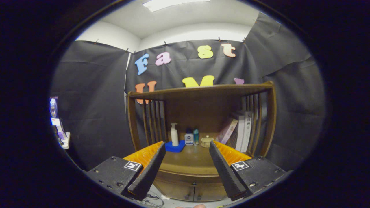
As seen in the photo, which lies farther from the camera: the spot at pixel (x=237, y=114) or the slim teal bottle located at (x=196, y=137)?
Probably the slim teal bottle located at (x=196, y=137).
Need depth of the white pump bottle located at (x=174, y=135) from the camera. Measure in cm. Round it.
The depth is 58 cm.
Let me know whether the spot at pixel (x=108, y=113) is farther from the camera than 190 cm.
no
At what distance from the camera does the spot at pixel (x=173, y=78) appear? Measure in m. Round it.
It's roughly 0.98 m from the lens.
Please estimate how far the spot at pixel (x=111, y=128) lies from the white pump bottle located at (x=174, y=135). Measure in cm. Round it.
Around 88 cm.
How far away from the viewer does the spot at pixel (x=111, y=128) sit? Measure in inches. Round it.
Around 32 in.
